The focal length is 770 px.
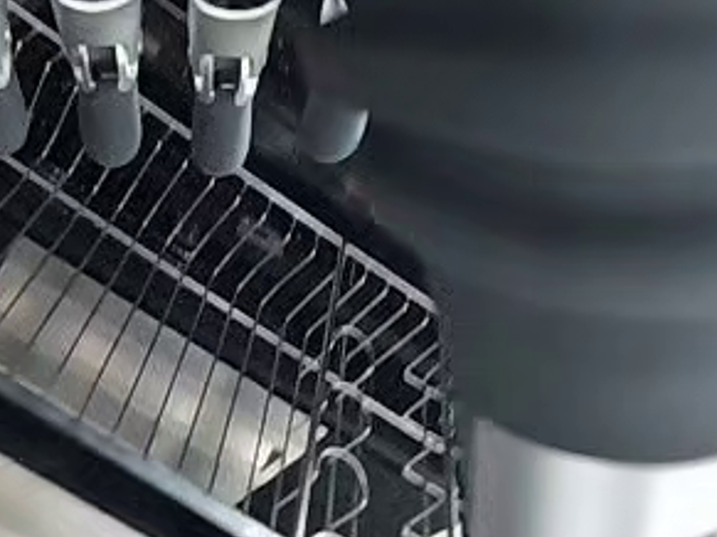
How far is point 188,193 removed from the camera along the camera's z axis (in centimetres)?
52.7

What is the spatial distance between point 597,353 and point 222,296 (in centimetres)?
51.7

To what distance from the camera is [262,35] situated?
5.99 inches

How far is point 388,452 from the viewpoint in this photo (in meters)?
0.625

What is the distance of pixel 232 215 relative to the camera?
53.6 cm

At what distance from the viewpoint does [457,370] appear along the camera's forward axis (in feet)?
0.265

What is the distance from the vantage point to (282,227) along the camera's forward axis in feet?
1.771

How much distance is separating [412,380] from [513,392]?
1.722ft

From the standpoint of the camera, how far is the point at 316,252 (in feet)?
1.802

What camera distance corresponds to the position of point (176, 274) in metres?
0.563

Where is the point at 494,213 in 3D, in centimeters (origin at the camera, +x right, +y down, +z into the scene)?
(1.0, -0.4, 6.3)

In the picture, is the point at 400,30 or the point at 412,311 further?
the point at 412,311

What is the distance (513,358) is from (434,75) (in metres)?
0.027

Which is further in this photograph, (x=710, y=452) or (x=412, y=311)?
(x=412, y=311)

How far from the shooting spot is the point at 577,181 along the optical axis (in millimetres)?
60

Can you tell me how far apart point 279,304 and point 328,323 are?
4.0 centimetres

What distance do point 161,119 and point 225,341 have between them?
178mm

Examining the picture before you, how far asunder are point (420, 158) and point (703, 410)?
3.4cm

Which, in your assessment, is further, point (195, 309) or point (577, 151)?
point (195, 309)

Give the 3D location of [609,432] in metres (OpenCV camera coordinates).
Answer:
(0.023, 0.016, 0.075)

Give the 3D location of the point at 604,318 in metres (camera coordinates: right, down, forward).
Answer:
(0.019, 0.004, 0.065)
